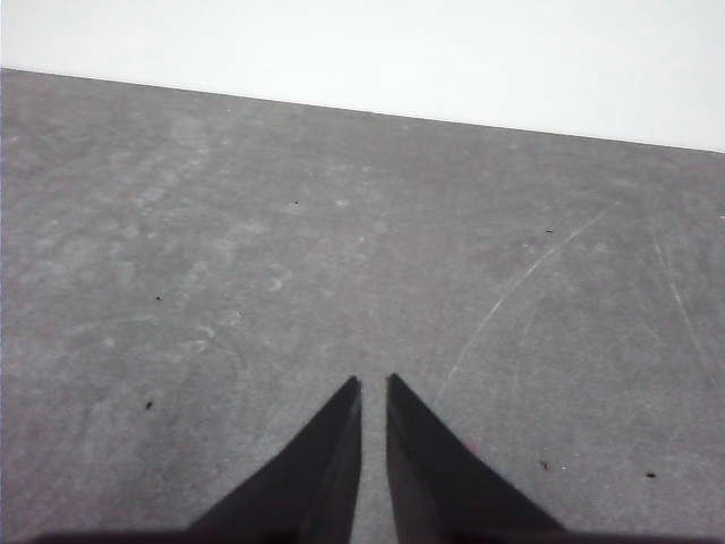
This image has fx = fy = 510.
Q: What's the depth of the spot at pixel (667, 270) in this frame in centimeters? No need to be exact. Digits only.
A: 42
Q: Looking at this photo, what's the depth of the spot at pixel (47, 82) in centimeters? No need to be exact. Digits only.
A: 65
Q: is the spot at pixel (181, 448) closer than 37 cm to the camera
A: Yep
Q: Let me know the depth of the spot at pixel (219, 200). (in centimeters) No need to be exact. Digits only.
A: 44
Q: Range to the spot at pixel (646, 214) in centimeters? No need to be exact. Digits only.
A: 50
